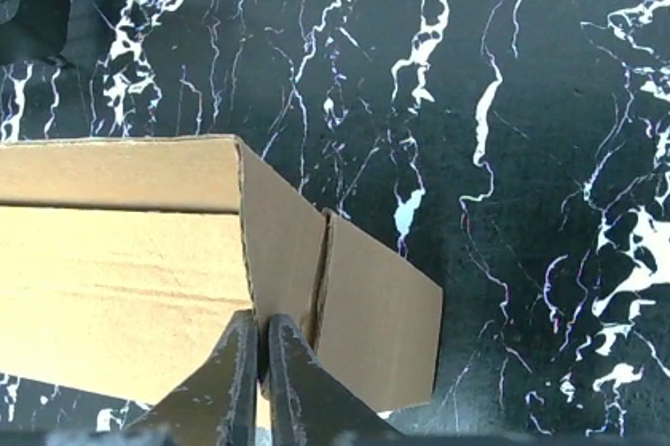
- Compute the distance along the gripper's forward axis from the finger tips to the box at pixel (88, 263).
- 0.049 metres.
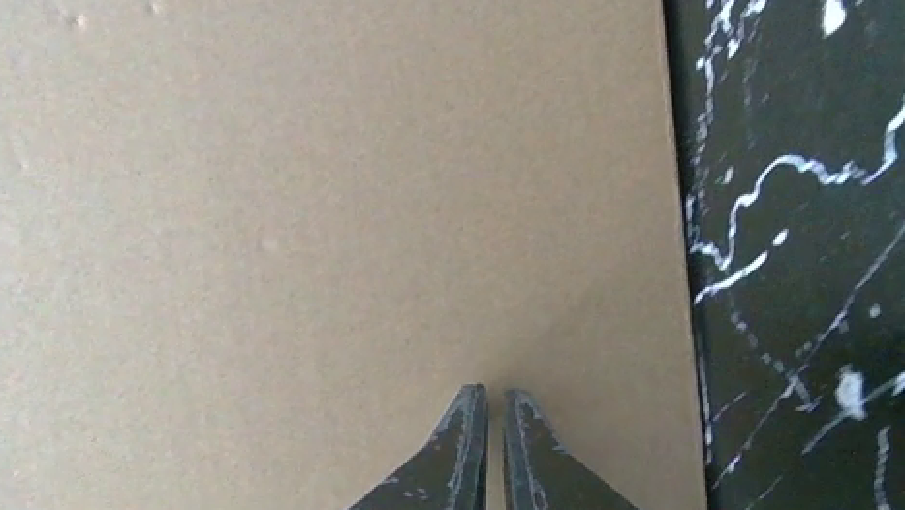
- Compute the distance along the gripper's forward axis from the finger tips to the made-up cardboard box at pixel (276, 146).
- 0.023 metres.
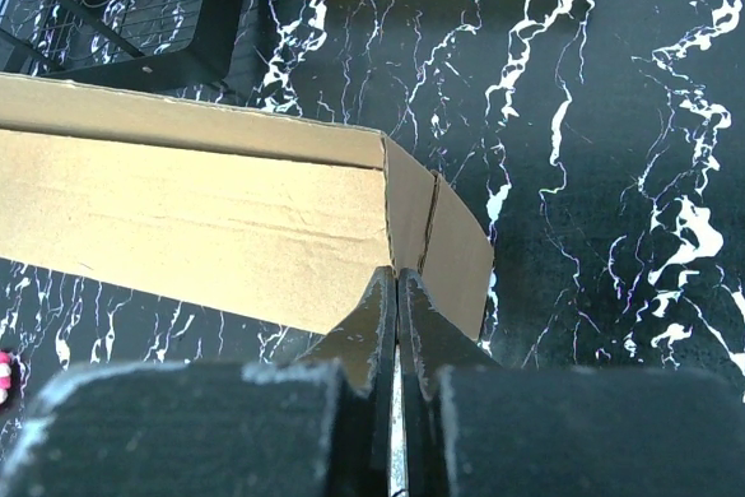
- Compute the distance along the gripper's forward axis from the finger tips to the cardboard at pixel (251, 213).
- 0.055 metres.
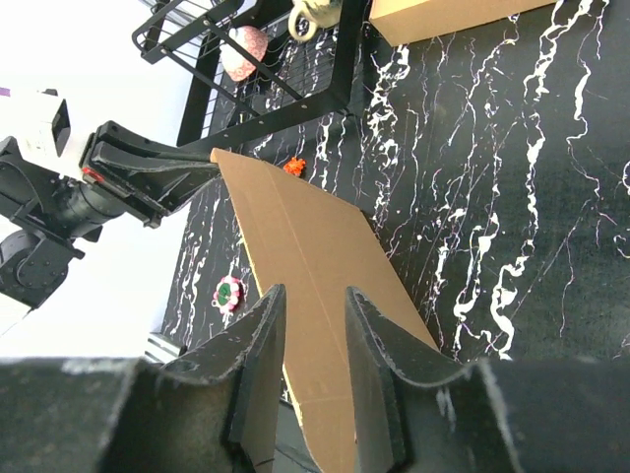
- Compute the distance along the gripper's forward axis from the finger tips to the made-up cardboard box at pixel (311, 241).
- 0.158 metres.
